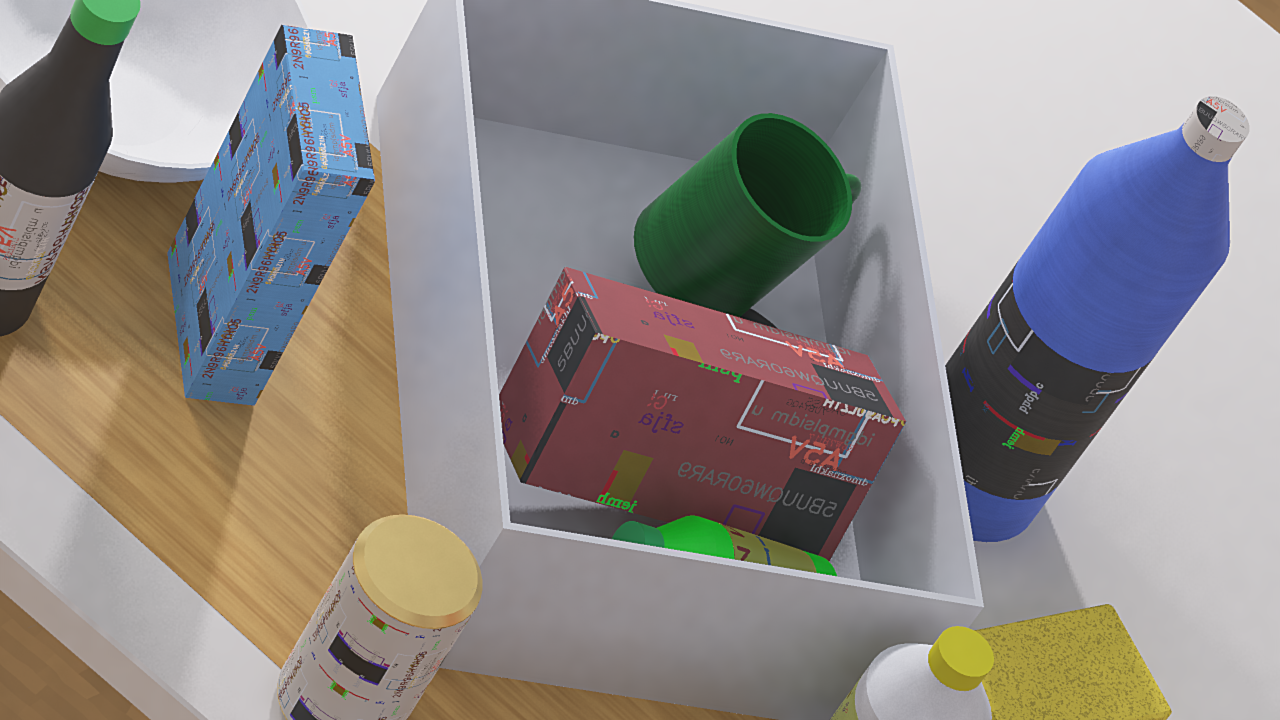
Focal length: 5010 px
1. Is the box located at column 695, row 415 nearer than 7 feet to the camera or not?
No.
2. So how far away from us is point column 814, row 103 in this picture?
9.1 feet.
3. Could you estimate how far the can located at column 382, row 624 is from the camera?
7.8 feet.
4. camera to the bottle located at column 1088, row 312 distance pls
8.5 feet.
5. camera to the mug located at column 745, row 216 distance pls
8.6 feet.
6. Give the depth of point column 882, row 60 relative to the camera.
9.1 feet.
